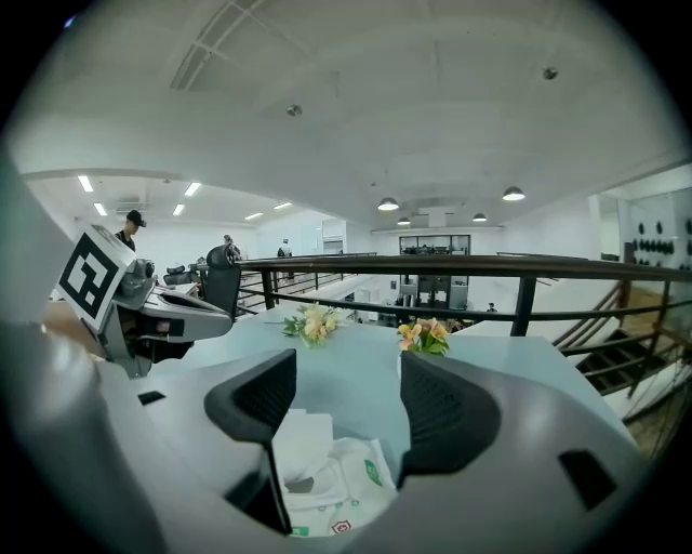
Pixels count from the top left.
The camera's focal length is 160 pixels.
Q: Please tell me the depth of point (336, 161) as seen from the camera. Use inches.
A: Close to 140 inches.
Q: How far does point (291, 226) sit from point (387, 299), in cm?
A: About 504 centimetres apart.
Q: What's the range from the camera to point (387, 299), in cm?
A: 725 centimetres.
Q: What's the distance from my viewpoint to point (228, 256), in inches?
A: 38 inches.
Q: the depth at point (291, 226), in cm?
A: Maybe 527 centimetres.
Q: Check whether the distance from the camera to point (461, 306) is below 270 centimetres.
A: Nope.
